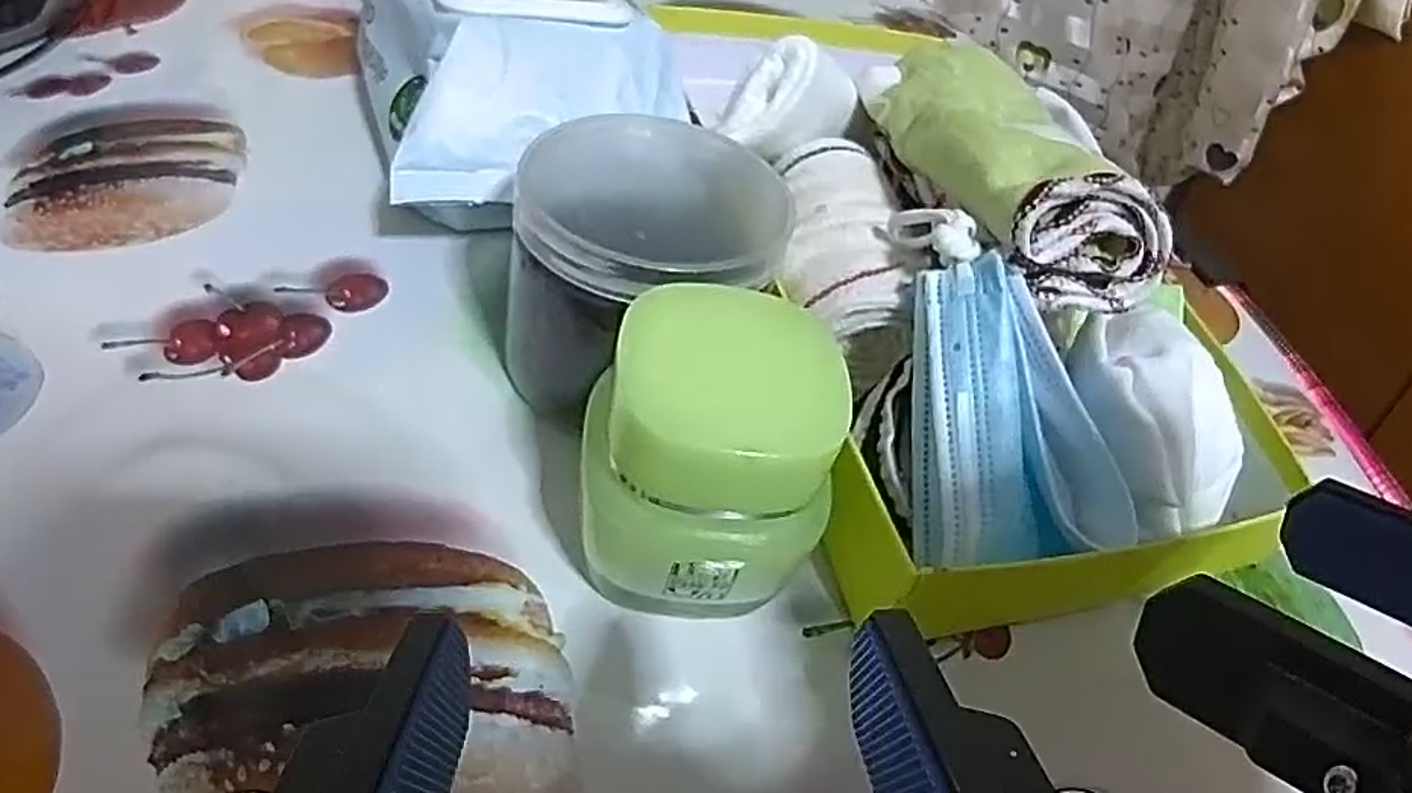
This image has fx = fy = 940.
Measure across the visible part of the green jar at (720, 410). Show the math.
True size ~ 7.0 cm
Opposite edges: (672, 610), (749, 290)
Size in the image = sqrt((749 - 672)**2 + (610 - 290)**2) = 329 px
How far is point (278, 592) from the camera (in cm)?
19.6
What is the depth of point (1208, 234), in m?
0.99
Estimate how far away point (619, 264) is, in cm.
20.3
